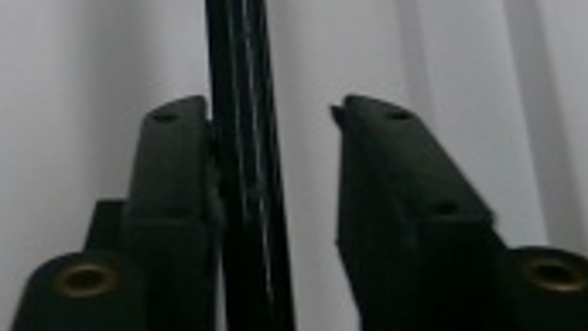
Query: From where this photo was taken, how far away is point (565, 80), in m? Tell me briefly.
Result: Roughly 0.157 meters from the viewpoint.
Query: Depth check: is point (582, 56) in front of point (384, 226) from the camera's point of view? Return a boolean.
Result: False
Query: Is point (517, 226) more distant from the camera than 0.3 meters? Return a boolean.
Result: False
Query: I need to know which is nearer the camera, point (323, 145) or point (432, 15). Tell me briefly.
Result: Looks like point (323, 145).
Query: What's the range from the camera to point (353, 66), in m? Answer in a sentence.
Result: It's about 0.150 meters away.
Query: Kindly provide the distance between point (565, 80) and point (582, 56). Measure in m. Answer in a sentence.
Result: It's about 0.007 meters.
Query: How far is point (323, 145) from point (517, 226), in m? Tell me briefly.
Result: Straight line: 0.047 meters.
